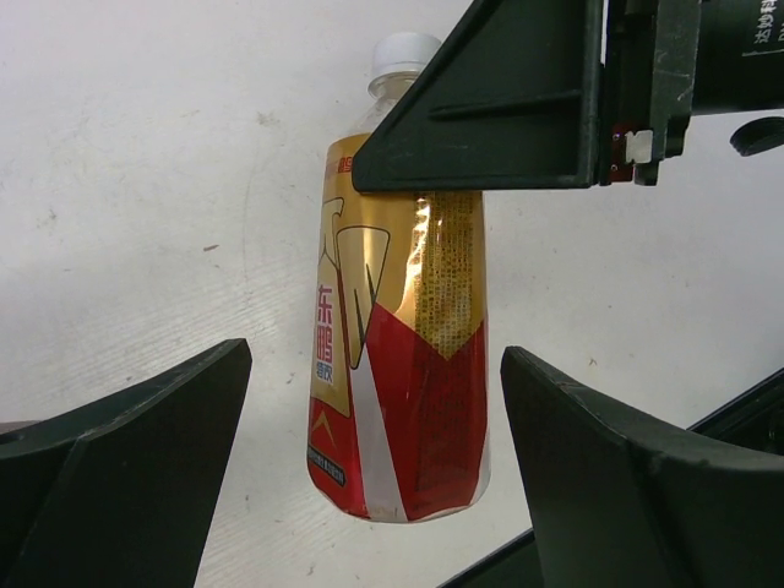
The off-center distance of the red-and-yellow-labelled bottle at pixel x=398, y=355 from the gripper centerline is 0.008 meters to the right.
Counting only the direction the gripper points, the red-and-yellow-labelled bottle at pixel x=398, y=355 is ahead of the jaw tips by 0.006 meters.
